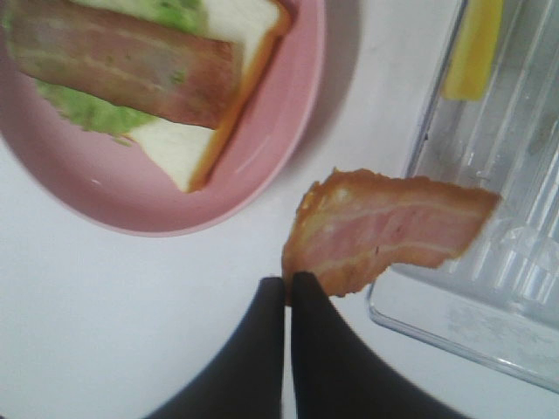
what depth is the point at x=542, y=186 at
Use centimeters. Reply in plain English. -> It's about 20.8 cm away.
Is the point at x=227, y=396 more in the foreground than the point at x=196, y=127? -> yes
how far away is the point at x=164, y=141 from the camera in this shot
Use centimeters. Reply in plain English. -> It's about 23.2 cm away.
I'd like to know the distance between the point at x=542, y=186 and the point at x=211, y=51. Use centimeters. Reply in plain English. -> Around 16.8 cm, point to point.
